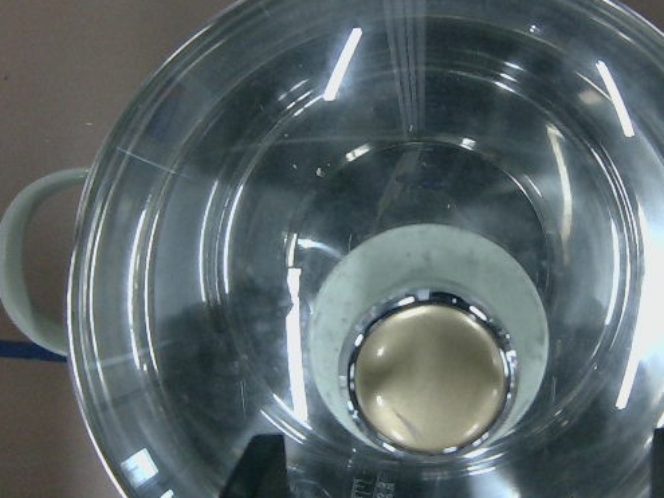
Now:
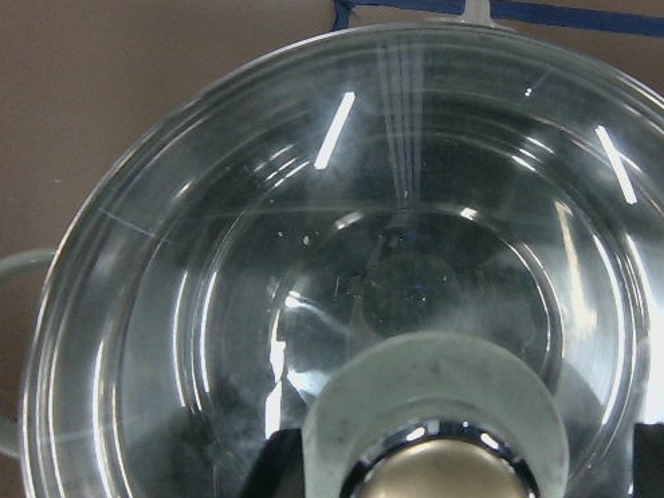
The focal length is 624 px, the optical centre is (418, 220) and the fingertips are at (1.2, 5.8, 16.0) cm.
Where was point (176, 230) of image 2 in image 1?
[196, 162]
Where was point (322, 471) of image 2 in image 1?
[329, 348]
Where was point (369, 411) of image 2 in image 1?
[368, 293]
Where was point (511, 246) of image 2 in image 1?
[512, 176]
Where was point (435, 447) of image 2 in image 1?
[424, 311]
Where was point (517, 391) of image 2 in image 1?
[501, 277]
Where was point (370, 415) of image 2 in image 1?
[369, 296]
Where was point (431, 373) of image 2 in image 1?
[423, 260]
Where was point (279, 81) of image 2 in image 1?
[287, 7]
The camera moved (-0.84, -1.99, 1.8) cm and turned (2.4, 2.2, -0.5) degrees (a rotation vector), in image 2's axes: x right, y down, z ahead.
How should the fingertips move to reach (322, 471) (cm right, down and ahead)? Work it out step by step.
In image 1: (329, 348)
Lens distortion: small
With the camera's turn undone = (329, 348) rotated by (-2.4, -2.2, 0.5) degrees = (302, 375)
Parallax in y = 375 - 471 = -96 px
Pixels from centre = 375 - 220 = 155 px
Depth = (focal length * move down - pixels from centre * move ahead) / parallax = (624 * (-1.99) - 155 * 1.8) / (-96) = (-1241.76 - 279) / (-96) = -1520.76 / (-96) = 15.8 cm
Right of the camera = (x - centre x) * depth / focal length = (322 - 418) * 15.8 / 624 = -2.4 cm
Down from the camera = (y - centre y) * depth / focal length = (471 - 220) * 15.8 / 624 = 6.4 cm
Offset = (right, down, depth) - fingertips = (-2.4, 6.4, 15.8) - (1.2, 5.8, 16.0) = (-3.6, 0.6, -0.2) cm
If I closed now, would that point be between the fingertips? maybe
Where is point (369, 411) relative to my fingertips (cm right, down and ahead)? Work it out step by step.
In image 1: (368, 293)
Lens distortion: small
With the camera's turn undone = (368, 293) rotated by (-2.4, -2.2, 0.5) degrees = (343, 319)
Parallax in y = 319 - 411 = -92 px
Pixels from centre = 319 - 220 = 99 px
Depth = (focal length * move down - pixels from centre * move ahead) / parallax = (624 * (-1.99) - 99 * 1.8) / (-92) = (-1241.76 - 178.2) / (-92) = -1419.96 / (-92) = 15.4 cm
Right of the camera = (x - centre x) * depth / focal length = (369 - 418) * 15.4 / 624 = -1.2 cm
Down from the camera = (y - centre y) * depth / focal length = (411 - 220) * 15.4 / 624 = 4.7 cm
Offset = (right, down, depth) - fingertips = (-1.2, 4.7, 15.4) - (1.2, 5.8, 16.0) = (-2.4, -1.1, -0.6) cm
If I closed now, would that point be between the fingertips? maybe
